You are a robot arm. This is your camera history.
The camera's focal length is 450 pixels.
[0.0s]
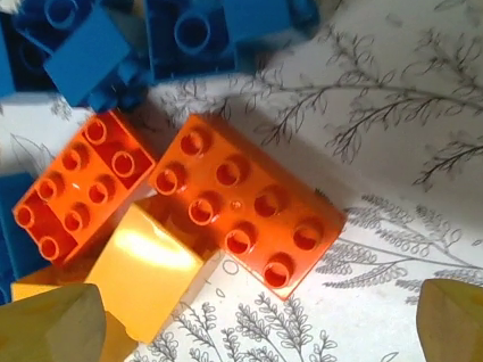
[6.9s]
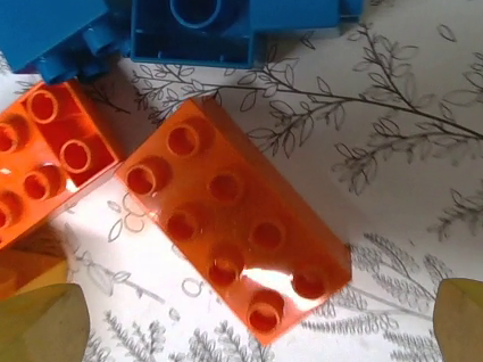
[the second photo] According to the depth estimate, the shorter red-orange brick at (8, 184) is 12.8 cm from the camera.
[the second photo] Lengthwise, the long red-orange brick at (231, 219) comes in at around 6.2 cm.
